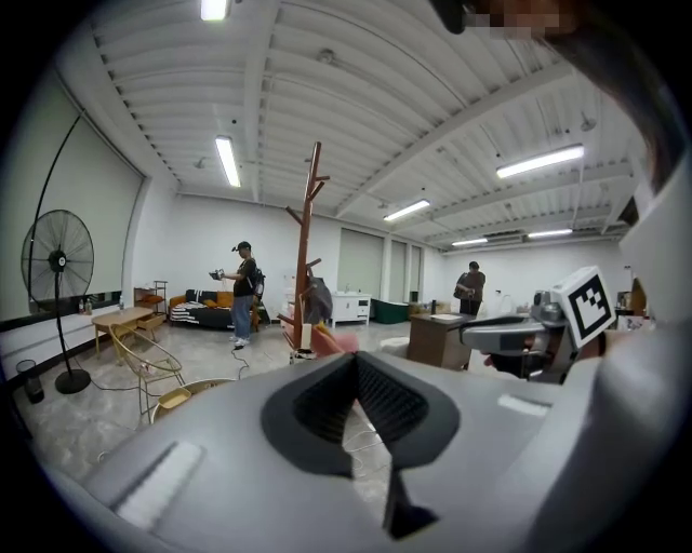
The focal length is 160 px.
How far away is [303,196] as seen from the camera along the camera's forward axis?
3325mm

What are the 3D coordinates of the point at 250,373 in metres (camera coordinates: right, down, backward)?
(-1.077, 1.083, -1.448)

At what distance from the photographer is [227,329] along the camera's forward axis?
2546mm

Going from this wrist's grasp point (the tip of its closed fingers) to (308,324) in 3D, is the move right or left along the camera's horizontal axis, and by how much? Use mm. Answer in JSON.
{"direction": "left", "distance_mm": 158}

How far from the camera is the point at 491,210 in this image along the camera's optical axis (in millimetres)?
2817

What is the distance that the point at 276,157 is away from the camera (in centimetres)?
205.0

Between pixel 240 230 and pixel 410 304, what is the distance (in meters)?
4.784

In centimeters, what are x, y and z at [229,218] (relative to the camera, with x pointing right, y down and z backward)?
(-263.1, -121.3, -301.4)

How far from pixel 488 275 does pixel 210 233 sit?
25.186ft

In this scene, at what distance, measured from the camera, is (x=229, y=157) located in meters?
1.498

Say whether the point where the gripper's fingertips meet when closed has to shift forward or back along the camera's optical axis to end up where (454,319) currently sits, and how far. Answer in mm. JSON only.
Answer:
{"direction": "forward", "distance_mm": 1481}

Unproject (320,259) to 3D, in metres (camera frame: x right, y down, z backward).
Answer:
(-0.119, -0.058, -0.659)

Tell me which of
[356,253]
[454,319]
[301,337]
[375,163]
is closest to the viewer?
[301,337]

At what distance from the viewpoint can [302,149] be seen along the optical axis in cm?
192.5

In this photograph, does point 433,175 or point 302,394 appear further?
point 433,175

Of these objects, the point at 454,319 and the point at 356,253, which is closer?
the point at 454,319

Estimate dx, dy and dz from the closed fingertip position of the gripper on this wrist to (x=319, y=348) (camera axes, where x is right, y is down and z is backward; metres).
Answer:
(-0.159, 0.323, -0.661)

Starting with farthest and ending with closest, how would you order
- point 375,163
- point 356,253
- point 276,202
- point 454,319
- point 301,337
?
point 356,253
point 276,202
point 375,163
point 454,319
point 301,337

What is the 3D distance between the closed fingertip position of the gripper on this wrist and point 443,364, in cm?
182.4

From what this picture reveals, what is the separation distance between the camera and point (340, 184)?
2.825m

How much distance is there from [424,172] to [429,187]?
0.481 m

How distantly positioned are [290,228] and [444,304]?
450.5cm

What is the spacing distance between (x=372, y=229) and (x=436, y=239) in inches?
84.01

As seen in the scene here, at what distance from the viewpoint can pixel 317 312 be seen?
0.601 metres

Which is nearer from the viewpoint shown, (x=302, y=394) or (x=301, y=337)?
(x=302, y=394)

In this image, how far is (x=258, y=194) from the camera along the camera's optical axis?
118.00 inches

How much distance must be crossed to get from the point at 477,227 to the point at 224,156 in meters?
5.715
